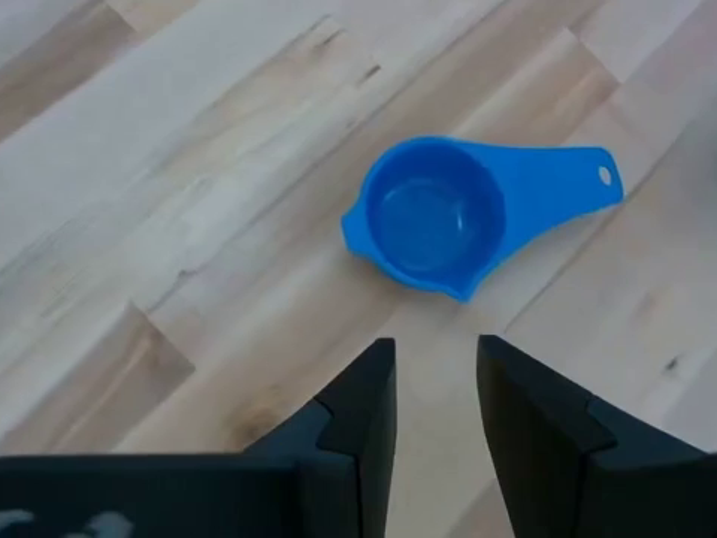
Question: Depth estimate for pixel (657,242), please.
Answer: 25.0 centimetres

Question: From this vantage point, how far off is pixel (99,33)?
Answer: 23.4 centimetres

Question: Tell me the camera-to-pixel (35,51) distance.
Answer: 22.9 centimetres

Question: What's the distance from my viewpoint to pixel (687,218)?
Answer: 25.4 centimetres

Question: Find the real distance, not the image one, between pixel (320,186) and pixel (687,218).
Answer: 20.1 centimetres

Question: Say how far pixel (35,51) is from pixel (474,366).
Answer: 24.9 centimetres

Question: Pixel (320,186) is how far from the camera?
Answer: 23.4 centimetres

